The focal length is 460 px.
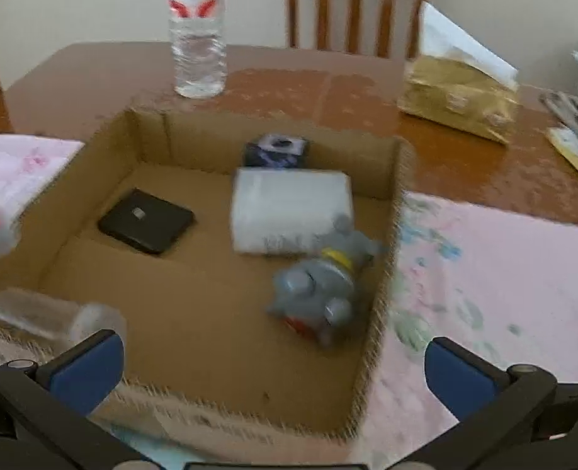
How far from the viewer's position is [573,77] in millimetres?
1125

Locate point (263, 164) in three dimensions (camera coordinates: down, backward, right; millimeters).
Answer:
(-55, -360, -20)

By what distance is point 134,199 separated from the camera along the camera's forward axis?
14.63 inches

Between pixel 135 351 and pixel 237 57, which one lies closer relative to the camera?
pixel 135 351

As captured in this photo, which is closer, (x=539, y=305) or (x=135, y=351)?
(x=135, y=351)

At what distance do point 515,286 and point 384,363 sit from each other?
0.129 metres

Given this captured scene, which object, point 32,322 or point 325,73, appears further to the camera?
point 325,73

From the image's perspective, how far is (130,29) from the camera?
1332 millimetres

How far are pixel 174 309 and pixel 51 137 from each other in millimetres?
317

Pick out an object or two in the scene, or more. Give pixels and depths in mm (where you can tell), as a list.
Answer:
- clear tube [53, 310]
- box [380, 238]
- pink cloth [512, 276]: 341 mm

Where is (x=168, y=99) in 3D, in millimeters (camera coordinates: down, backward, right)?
(-165, -541, -146)

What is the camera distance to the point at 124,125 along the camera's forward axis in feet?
1.288

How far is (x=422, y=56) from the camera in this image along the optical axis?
0.492 meters

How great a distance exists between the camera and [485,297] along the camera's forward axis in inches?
12.89

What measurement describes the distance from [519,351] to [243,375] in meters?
0.189

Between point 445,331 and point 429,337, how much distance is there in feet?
0.044

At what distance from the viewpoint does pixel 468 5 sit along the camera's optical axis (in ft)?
3.535

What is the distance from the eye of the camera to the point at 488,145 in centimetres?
47.5
